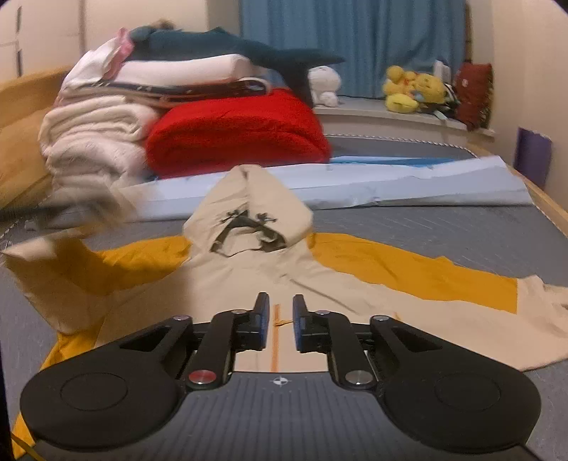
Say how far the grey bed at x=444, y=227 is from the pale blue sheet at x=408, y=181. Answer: Approximately 20.6cm
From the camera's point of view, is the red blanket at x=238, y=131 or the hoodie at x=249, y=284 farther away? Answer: The red blanket
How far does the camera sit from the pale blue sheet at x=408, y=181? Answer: Approximately 71.2cm
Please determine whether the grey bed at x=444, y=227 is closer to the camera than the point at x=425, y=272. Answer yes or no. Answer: No
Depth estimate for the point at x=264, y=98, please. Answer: Approximately 76.3cm
